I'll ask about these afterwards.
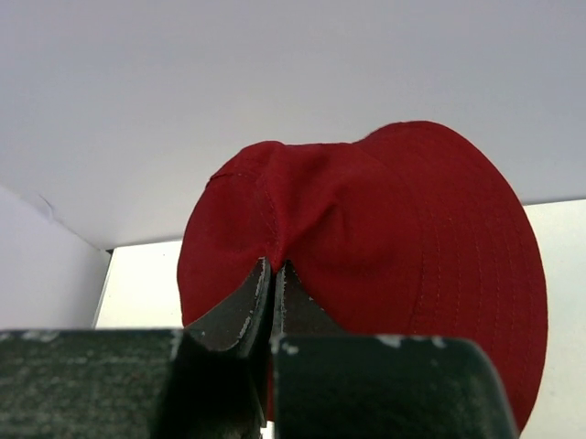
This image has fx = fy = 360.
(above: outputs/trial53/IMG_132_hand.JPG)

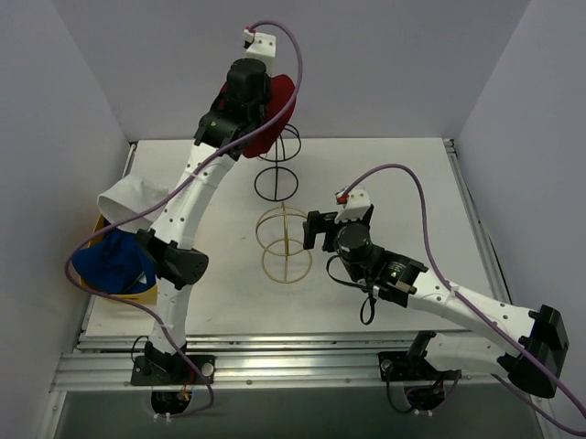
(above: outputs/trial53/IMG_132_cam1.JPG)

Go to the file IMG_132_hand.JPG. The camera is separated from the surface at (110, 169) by 19.8 inches.
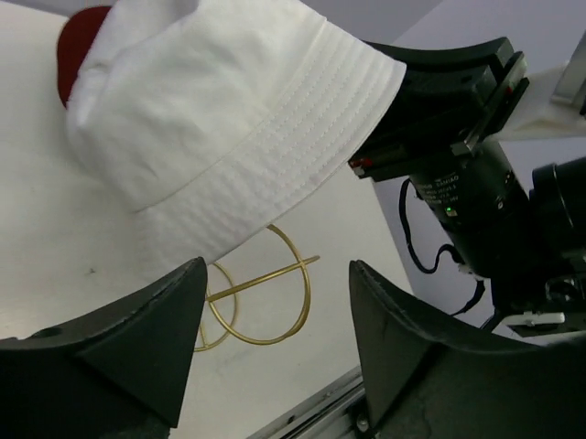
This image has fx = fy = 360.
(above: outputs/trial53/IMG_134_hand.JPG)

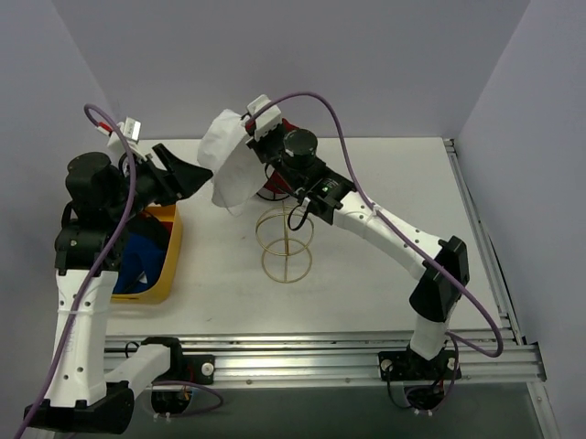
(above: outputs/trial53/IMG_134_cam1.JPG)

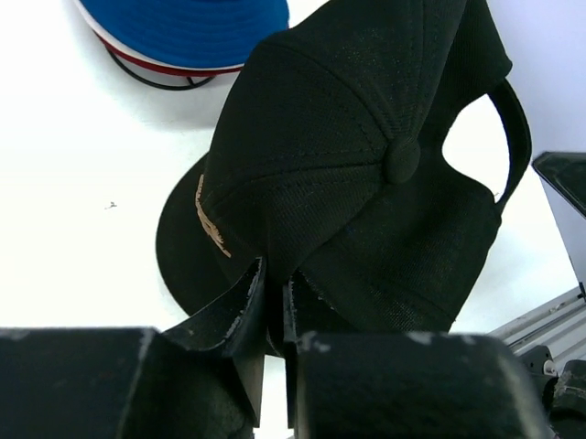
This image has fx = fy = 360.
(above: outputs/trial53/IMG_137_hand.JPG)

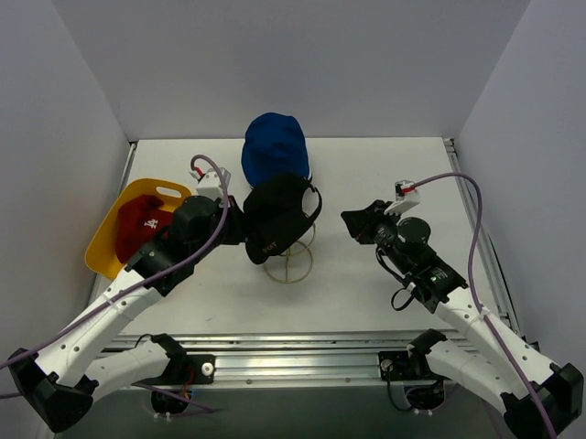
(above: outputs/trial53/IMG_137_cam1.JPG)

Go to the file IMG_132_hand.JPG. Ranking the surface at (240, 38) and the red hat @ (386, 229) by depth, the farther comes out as the surface at (240, 38).
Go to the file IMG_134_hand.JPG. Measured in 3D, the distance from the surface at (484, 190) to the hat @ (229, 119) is 6.1 inches.
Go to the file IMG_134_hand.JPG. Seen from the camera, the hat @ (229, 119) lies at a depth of 7.5 inches.
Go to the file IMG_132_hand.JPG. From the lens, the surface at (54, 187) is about 21.3 inches away.
